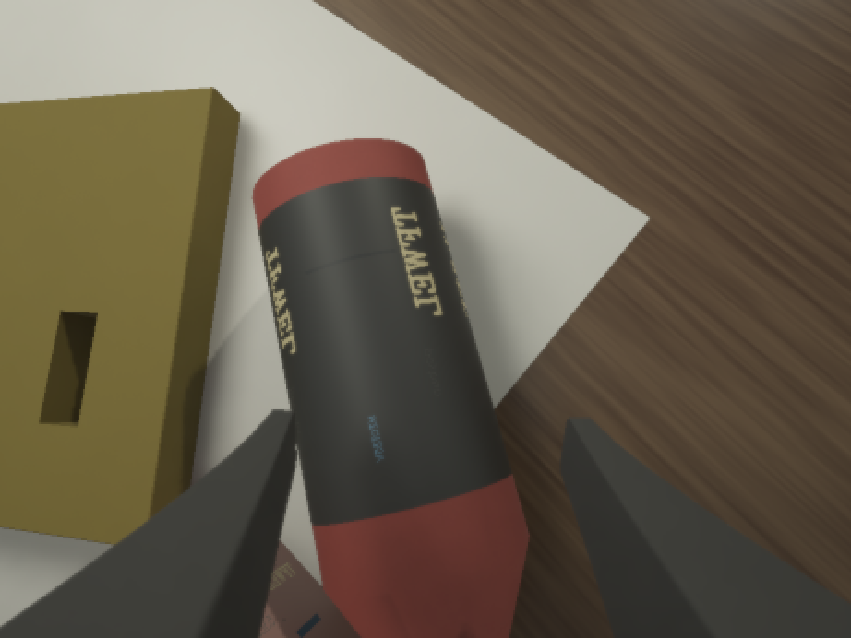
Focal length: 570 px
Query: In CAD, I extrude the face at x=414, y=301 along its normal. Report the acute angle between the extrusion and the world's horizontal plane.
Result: About 51 degrees.
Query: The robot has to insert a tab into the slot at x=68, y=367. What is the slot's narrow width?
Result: About 2.0 cm.
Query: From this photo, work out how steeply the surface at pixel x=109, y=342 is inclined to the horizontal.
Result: About 0 degrees.
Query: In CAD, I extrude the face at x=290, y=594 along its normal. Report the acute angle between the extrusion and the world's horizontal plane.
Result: About 0 degrees.
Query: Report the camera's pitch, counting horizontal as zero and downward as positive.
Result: About 76 degrees.
